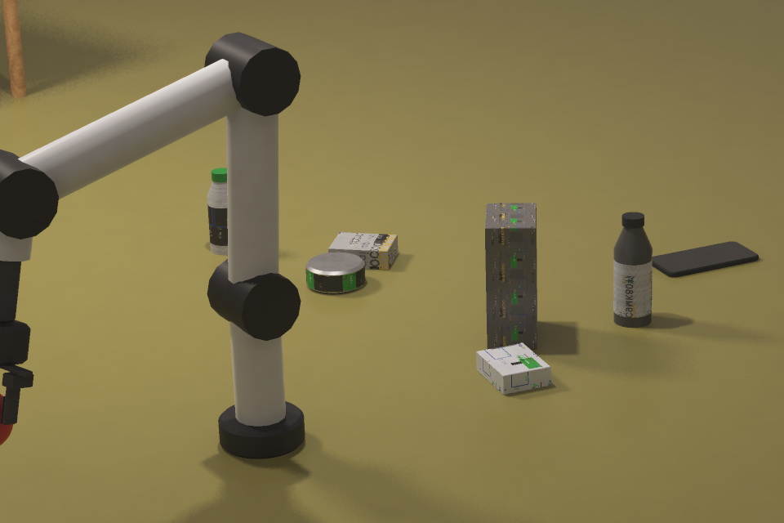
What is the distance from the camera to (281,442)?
2.600 metres

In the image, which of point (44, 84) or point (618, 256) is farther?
point (44, 84)

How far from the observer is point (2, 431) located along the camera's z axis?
7.901 ft

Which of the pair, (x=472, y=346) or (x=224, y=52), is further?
(x=472, y=346)

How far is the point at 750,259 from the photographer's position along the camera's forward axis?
3.147m

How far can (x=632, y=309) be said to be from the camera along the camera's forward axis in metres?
2.930

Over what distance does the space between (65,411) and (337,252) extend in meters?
0.580

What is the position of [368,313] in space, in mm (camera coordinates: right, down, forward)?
(-32, 72, 3019)

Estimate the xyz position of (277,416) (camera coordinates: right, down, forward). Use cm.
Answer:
(-13.9, 18.7, 261.3)

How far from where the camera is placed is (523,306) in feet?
9.389

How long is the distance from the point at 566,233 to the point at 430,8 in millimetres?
1390

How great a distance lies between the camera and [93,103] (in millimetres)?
4011

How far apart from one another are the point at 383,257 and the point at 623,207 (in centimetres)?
44.2

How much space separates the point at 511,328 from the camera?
2.874 meters

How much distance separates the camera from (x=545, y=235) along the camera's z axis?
328.2cm

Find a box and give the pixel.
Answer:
(511, 274)

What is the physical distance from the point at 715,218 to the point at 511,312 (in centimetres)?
58.8

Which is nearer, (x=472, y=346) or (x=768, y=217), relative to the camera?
(x=472, y=346)
